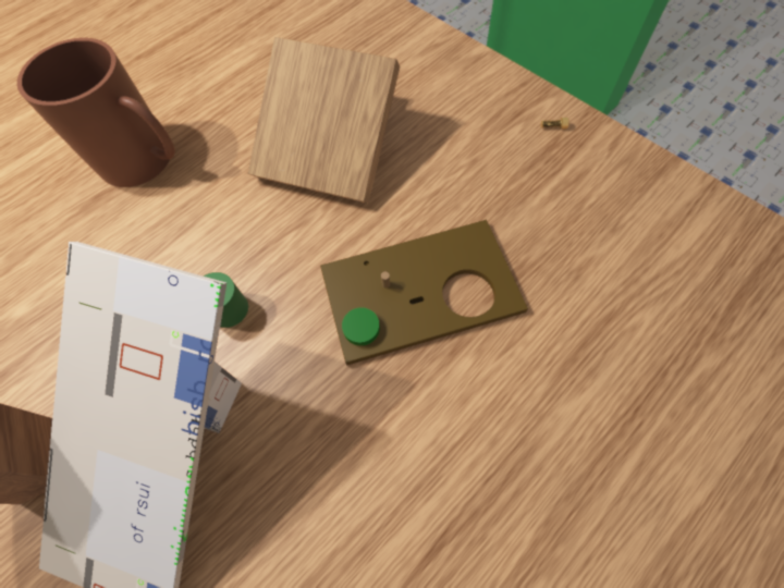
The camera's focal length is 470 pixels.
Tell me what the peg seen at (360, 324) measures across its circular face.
about 3 cm

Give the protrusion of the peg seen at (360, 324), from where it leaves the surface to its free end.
about 1 cm

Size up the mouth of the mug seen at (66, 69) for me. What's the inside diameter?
about 8 cm

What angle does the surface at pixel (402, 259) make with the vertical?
about 90°

